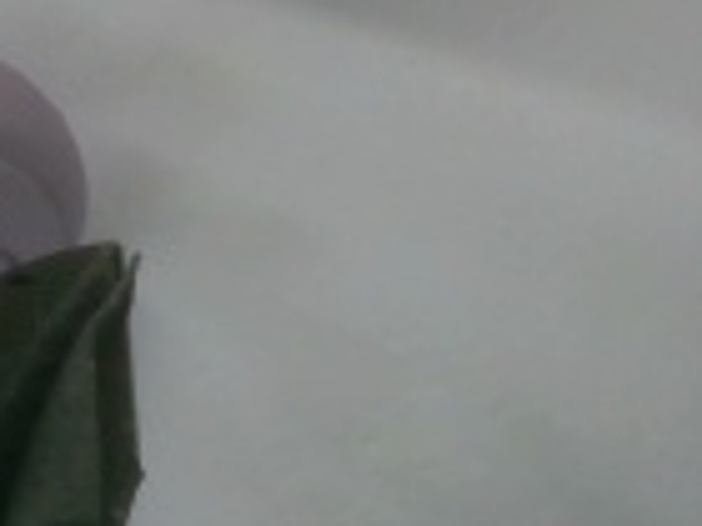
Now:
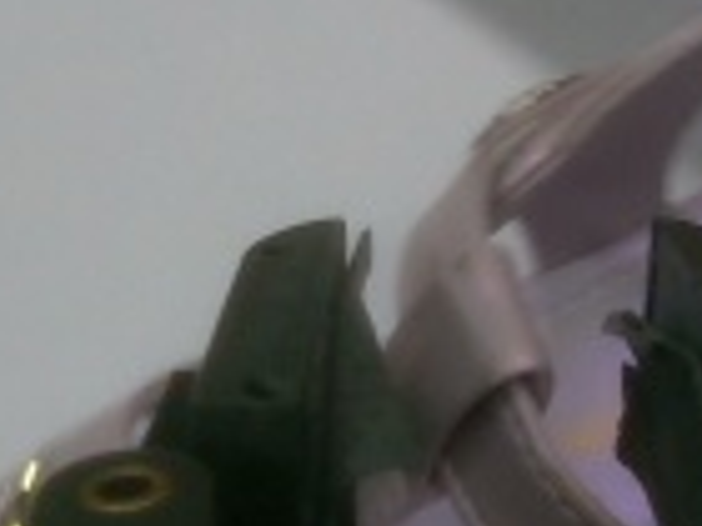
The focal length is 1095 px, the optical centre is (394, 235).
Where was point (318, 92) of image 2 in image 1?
out of view
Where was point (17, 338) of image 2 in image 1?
out of view
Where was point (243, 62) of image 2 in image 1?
out of view
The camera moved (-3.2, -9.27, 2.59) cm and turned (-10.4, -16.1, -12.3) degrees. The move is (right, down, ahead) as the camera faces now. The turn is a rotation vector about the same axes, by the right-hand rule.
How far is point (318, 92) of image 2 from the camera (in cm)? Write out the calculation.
In image 1: out of view, so can't triangulate
Depth by eye ≈ 20.8 cm
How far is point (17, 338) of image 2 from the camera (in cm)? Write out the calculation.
In image 1: out of view, so can't triangulate
Depth by eye ≈ 19.3 cm
